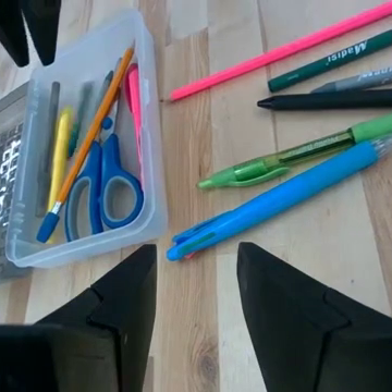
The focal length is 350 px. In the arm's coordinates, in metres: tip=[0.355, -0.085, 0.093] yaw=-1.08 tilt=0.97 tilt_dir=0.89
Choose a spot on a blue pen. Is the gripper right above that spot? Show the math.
Blue pen: at (284, 202)
Where the gripper would land: (283, 318)
Offset right in the picture ≈ 0.014 m
Offset up in the picture ≈ 0.060 m
Picture right, in the arm's axes = (cos(yaw), sin(yaw)) = (cos(-1.08), sin(-1.08)) = (0.471, -0.882)
Picture up, in the arm's axes = (-sin(yaw), cos(yaw)) = (0.882, 0.471)
Move = offset right * picture right + offset up * picture up = 0.014 * (0.471, -0.882) + 0.060 * (0.882, 0.471) = (0.060, 0.016) m
Target = tip + move = (0.355, -0.085) + (0.060, 0.016) = (0.415, -0.069) m
Distance to move = sqrt(0.060^2 + 0.016^2) = 0.062 m
Lined up (within 0.02 m)? 0.062 >= 0.02, so no
